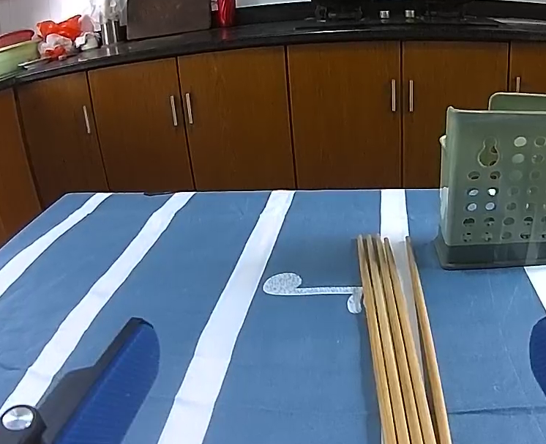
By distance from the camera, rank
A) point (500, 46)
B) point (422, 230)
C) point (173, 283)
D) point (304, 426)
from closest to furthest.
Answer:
1. point (304, 426)
2. point (173, 283)
3. point (422, 230)
4. point (500, 46)

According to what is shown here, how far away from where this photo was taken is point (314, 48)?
1407 mm

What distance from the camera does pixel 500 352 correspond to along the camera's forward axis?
277 millimetres

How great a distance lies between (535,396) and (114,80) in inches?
64.83

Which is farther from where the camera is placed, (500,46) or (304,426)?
(500,46)

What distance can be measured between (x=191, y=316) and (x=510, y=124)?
0.30 m

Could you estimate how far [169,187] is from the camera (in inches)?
67.52

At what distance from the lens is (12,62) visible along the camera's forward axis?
6.034 feet

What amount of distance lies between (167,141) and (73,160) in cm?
45.2

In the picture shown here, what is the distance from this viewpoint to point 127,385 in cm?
10.0

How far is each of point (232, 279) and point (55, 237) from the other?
0.26 m

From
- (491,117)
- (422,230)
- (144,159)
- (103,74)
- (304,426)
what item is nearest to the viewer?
(304,426)

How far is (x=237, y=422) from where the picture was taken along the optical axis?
260 millimetres

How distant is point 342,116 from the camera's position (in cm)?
150.0

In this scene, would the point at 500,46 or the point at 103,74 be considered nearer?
the point at 500,46

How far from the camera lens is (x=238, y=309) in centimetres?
36.4

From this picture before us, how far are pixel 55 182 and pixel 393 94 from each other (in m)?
1.43

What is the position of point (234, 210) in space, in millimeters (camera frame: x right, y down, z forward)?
(-45, -13, 530)

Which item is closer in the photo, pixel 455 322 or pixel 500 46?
pixel 455 322

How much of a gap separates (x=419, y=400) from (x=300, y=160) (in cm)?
138.4

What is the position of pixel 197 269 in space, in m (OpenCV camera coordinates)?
(-0.073, 0.045, 0.427)

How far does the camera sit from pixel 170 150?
1.64 meters

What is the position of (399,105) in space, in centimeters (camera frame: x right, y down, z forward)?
(42.6, -39.5, 144.9)
